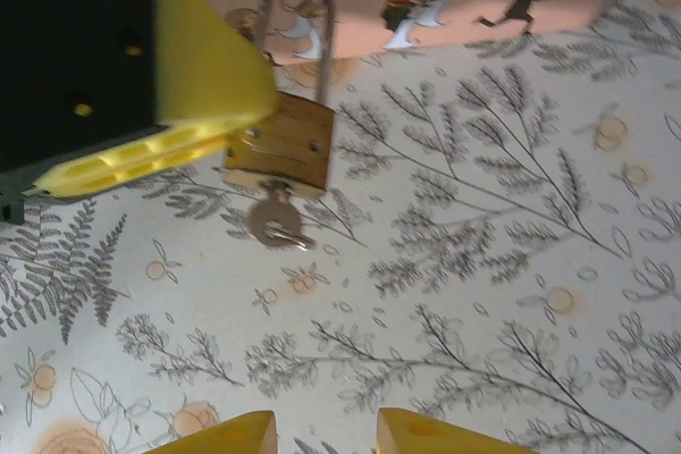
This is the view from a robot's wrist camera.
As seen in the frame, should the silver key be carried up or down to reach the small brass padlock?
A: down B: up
B
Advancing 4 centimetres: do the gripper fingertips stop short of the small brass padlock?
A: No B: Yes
B
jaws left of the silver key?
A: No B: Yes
A
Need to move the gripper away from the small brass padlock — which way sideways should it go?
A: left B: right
B
